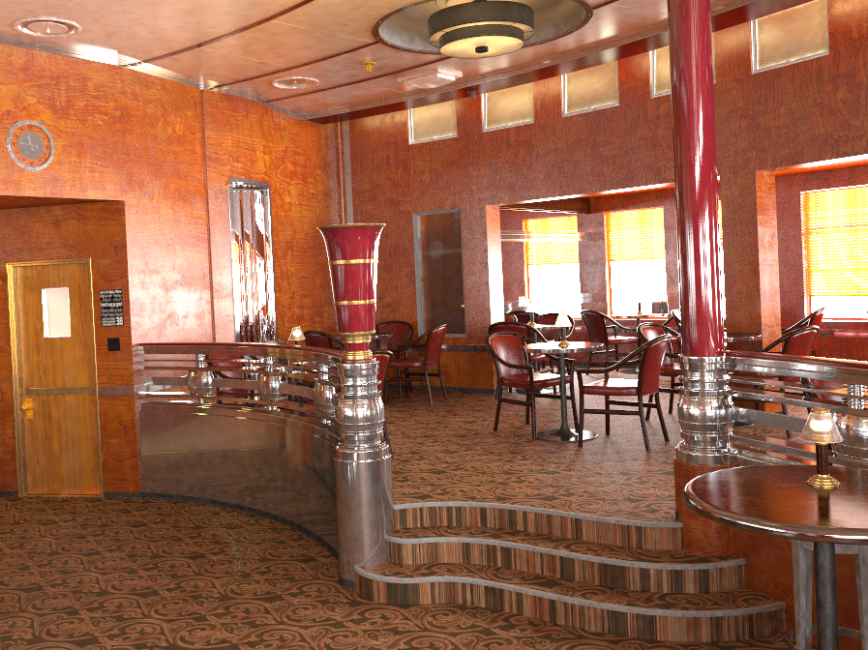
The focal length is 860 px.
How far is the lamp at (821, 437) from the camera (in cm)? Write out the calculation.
Endpoints: (822, 409), (822, 490)
Physical span ≈ 27.5 cm
Apparent span = 490 − 409 = 81 px
Distance = focal length × physical span / apparent span = 860 × 27.5 / 81 = 292.0 cm
